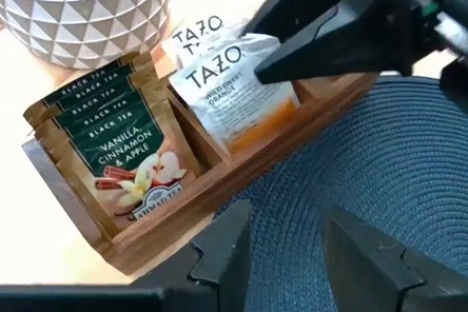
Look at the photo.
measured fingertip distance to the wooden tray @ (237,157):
11 centimeters
